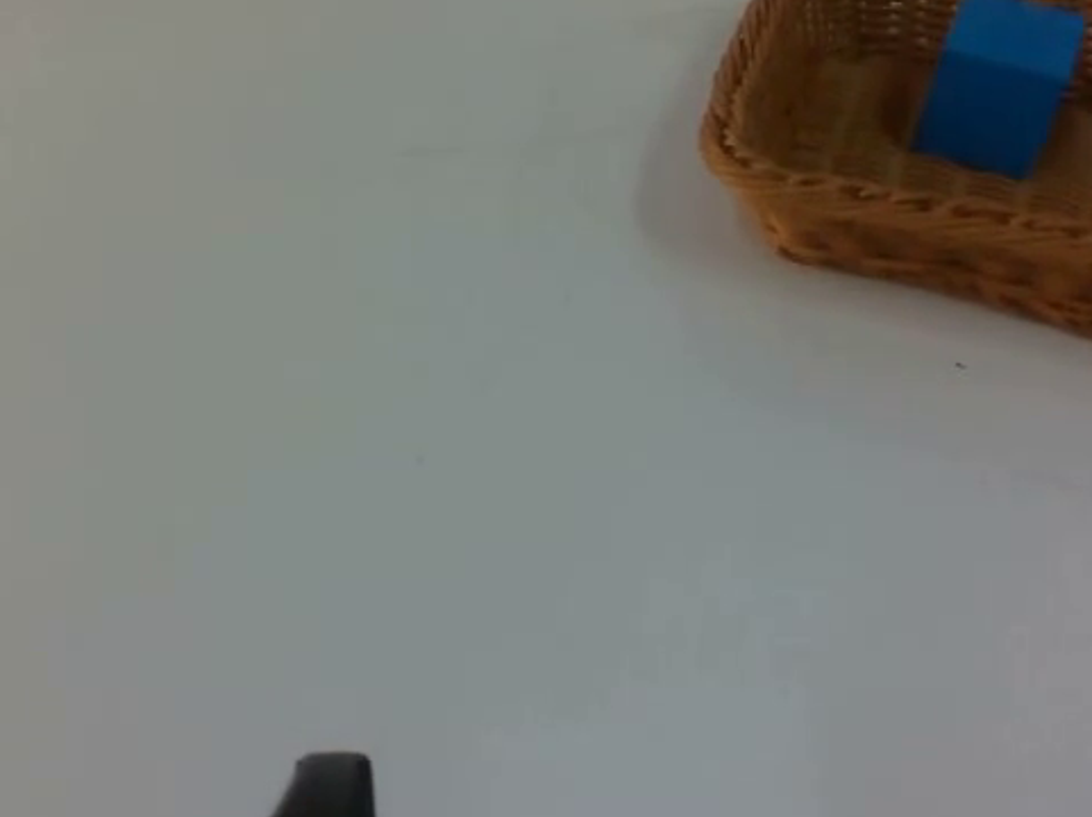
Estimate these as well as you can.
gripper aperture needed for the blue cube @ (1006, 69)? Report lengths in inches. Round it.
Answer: 2 in
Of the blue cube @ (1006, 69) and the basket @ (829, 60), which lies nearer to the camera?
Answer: the blue cube
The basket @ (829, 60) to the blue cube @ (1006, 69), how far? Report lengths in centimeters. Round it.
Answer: 10 cm
